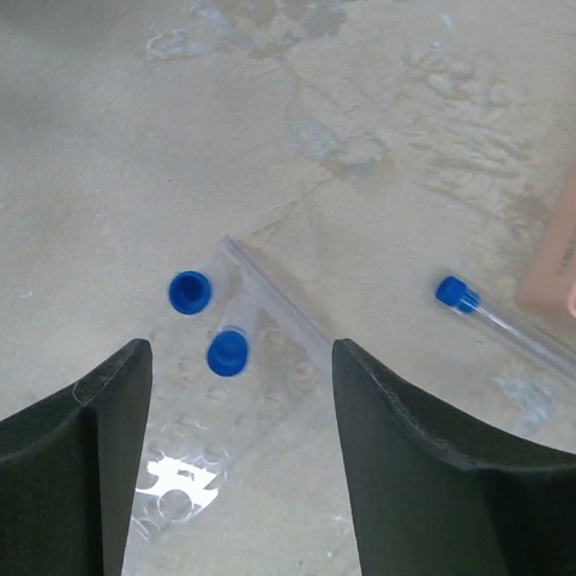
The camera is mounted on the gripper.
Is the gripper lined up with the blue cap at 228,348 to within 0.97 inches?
yes
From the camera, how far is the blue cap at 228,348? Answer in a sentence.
From the viewpoint of this photo, the blue cap at 228,348 is 6.3 inches away.
